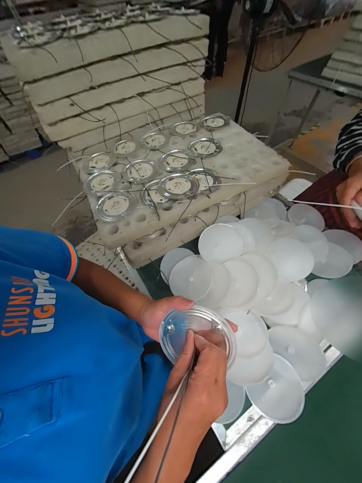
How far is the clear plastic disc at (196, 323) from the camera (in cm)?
23.7
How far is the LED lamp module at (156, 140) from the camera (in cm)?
56.0
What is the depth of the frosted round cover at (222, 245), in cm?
43.7
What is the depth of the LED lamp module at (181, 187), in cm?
43.3
